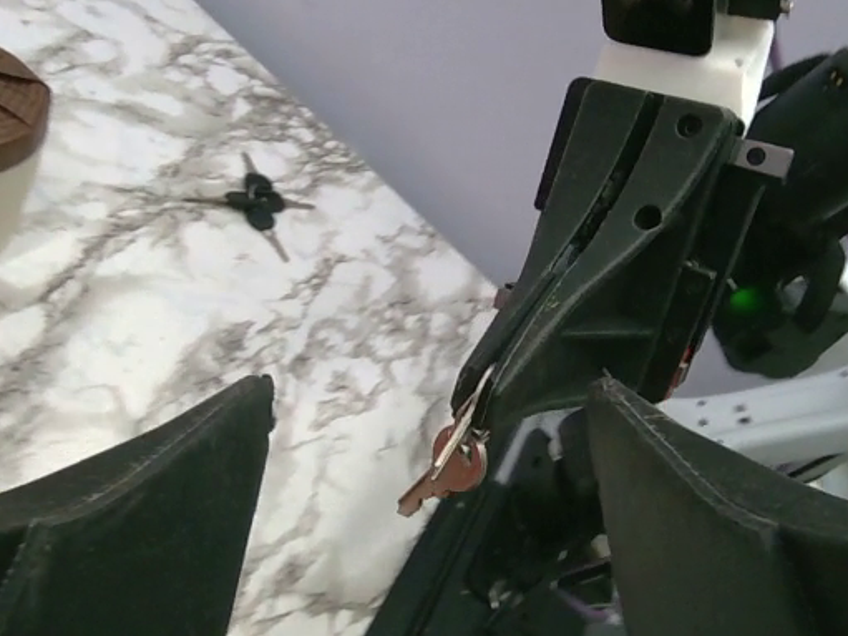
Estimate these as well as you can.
1. What's the distance from my viewpoint to the key at 463,470 (inches)? No need to be exact.
About 7 inches
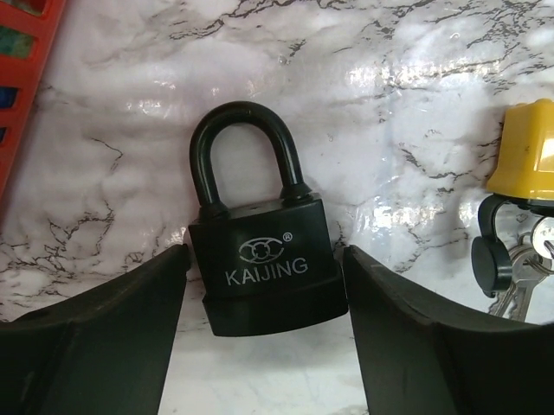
2. What's the distance from my viewpoint to the black padlock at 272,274 (inches)? No need to be exact.
About 5 inches
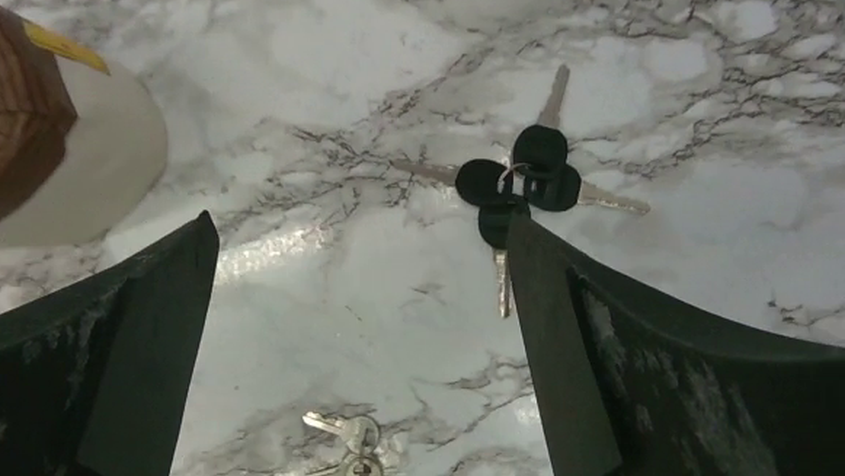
3. What's the distance from my viewpoint to the key at 358,433 (inches)? No need to be exact.
About 12 inches
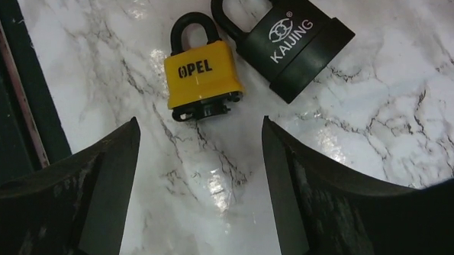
4. What's the distance from my viewpoint to the black padlock at 295,40 (inches)? No need to be exact.
About 7 inches
